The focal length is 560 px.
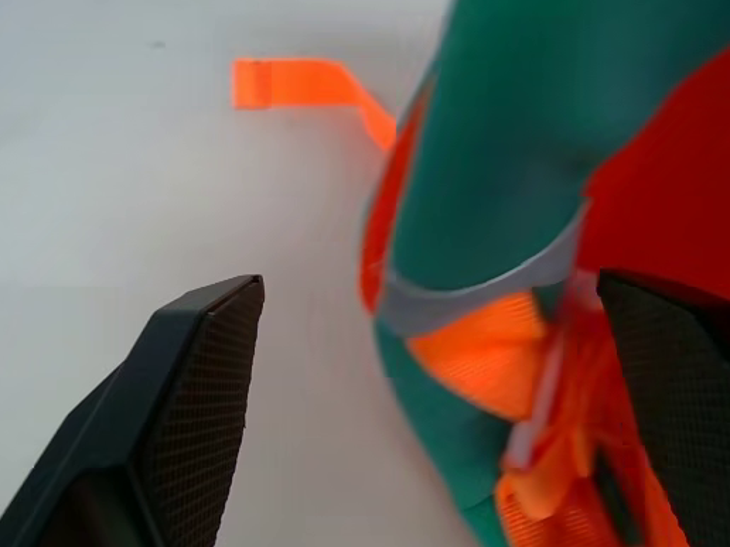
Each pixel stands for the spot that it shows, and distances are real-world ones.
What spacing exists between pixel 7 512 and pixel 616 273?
0.280ft

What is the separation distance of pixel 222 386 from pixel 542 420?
7.1 centimetres

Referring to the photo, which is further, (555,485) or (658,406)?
(555,485)

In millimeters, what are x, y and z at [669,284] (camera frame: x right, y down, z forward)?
(46, 2, 82)

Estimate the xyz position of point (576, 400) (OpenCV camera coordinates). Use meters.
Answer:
(0.044, 0.026, 0.114)

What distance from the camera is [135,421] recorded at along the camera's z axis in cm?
6.0

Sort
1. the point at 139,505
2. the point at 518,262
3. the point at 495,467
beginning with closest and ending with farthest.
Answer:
the point at 139,505, the point at 518,262, the point at 495,467

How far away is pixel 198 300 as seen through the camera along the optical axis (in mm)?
82

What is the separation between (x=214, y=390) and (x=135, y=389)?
0.013 metres

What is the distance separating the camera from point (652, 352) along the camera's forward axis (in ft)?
0.267

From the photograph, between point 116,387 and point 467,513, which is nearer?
point 116,387

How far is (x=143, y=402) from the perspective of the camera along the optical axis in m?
0.063

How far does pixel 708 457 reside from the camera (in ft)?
0.222

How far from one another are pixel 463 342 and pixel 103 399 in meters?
0.068

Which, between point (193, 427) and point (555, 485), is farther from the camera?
point (555, 485)

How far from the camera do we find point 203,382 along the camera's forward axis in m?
0.072

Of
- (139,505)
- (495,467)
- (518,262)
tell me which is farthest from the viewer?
(495,467)

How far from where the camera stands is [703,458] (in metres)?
0.069

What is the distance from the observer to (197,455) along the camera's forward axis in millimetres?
70

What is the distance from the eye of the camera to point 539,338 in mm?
111

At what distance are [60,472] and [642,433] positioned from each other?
0.078 meters

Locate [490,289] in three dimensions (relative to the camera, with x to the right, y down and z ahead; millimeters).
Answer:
(23, 3, 104)
